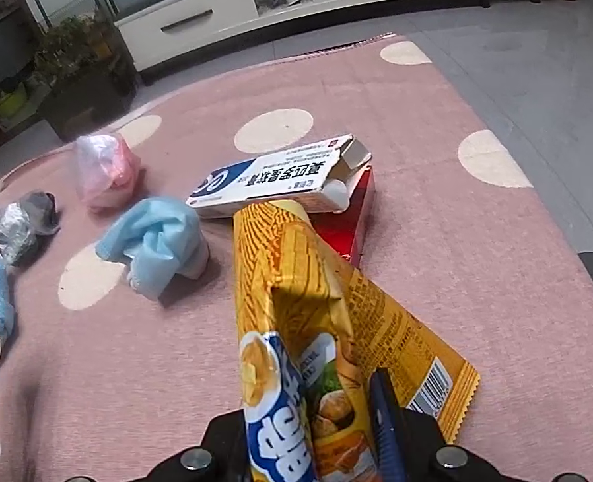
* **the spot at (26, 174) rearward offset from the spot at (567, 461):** 353 millimetres.
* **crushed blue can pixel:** Can't see any crushed blue can.
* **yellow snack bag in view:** Yes.
